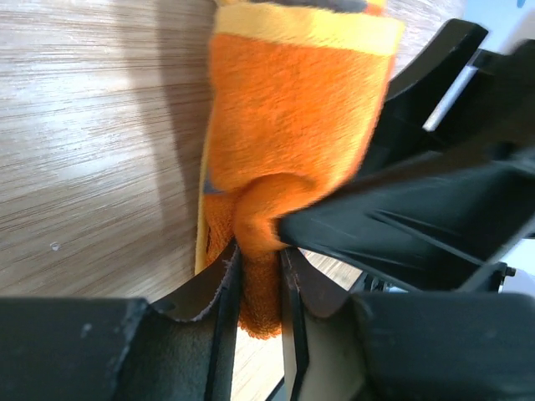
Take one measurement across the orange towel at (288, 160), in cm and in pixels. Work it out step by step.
Actual size ≈ 5.3 cm
Edge pixels: (207, 138), (348, 177)
Size in the image = √((348 − 207)² + (177 − 138)²) = 146 px
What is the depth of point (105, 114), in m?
0.097
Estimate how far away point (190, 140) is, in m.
0.127
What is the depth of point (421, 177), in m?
0.111
